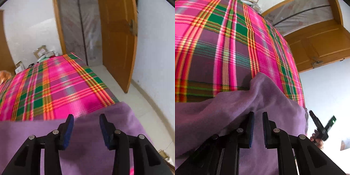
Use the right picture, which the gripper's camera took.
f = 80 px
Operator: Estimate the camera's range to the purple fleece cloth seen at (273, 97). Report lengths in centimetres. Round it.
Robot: Estimated at 15 cm.
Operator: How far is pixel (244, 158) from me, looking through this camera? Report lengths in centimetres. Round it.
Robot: I'd estimate 9 cm.
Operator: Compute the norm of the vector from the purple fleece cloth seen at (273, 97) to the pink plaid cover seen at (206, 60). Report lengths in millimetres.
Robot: My estimate is 128 mm.
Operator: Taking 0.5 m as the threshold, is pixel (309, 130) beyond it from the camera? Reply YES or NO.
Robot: YES
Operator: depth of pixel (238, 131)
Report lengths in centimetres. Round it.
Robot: The camera is 7 cm from pixel (238, 131).
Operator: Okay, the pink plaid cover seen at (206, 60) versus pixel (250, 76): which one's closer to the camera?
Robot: The pink plaid cover seen at (206, 60) is closer to the camera.
